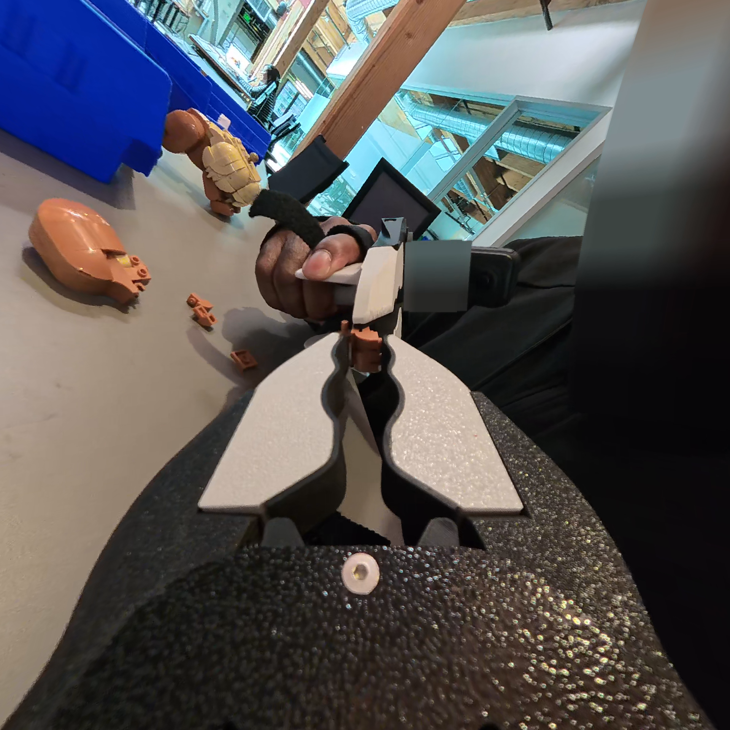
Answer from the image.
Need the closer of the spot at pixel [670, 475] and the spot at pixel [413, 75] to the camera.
The spot at pixel [670, 475]
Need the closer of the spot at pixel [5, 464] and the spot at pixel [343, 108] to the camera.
The spot at pixel [5, 464]
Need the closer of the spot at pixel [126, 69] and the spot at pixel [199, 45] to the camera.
The spot at pixel [126, 69]
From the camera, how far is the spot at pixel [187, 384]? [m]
0.182 m
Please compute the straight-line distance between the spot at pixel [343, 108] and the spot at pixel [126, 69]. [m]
1.560 m
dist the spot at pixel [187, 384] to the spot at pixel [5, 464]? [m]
0.082 m
